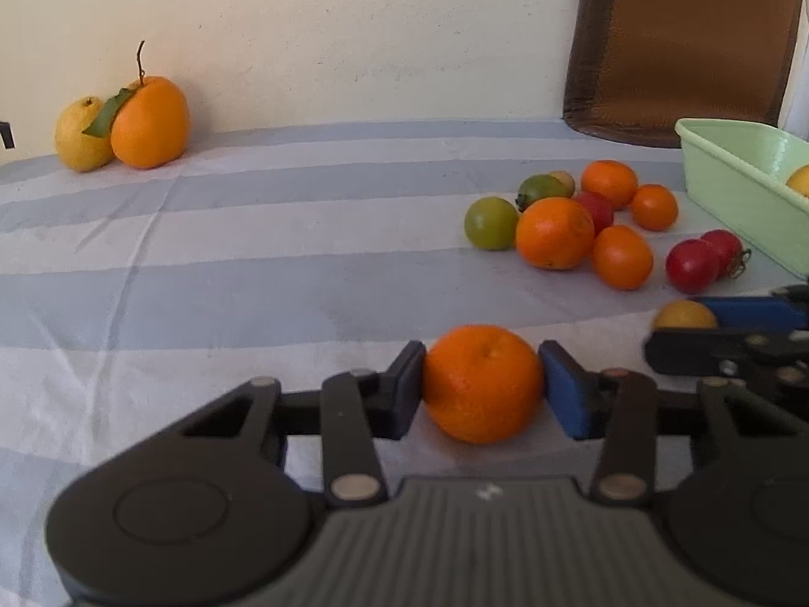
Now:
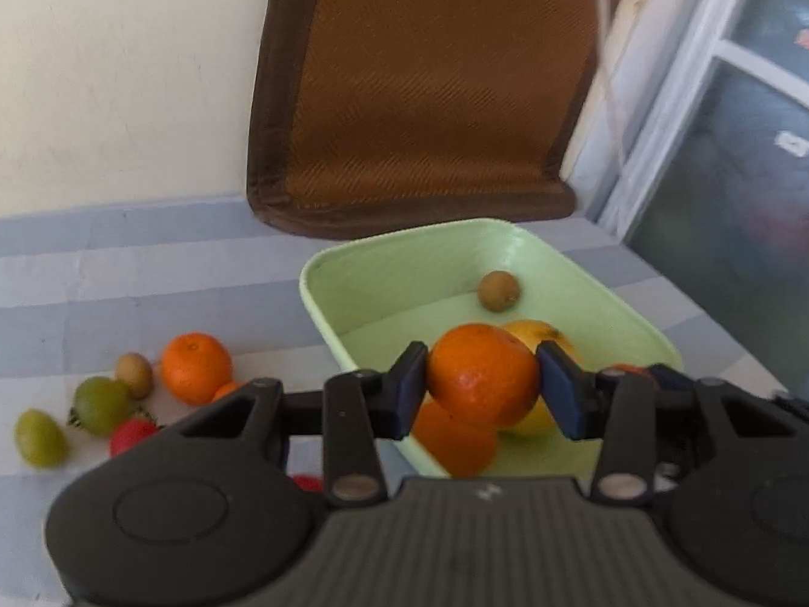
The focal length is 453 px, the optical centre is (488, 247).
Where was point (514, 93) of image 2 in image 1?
[746, 53]
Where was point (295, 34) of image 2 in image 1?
out of view
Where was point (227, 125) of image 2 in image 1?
[550, 61]
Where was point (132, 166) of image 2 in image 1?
[469, 86]
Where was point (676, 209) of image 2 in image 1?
out of view
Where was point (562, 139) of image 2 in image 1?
[777, 96]
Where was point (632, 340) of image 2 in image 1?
out of view
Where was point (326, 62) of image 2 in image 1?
[626, 17]
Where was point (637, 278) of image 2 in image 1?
out of view
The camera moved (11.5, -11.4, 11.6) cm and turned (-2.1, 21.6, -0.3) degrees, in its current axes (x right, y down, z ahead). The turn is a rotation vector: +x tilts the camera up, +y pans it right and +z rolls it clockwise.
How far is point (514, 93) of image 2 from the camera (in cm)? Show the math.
Same point in image 1: (746, 53)
Lens distortion: too large to triangulate
Depth by eye ≈ 46.4 cm
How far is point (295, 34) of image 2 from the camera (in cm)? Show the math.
Same point in image 1: out of view, so can't triangulate
Depth by eye ≈ 29.6 cm
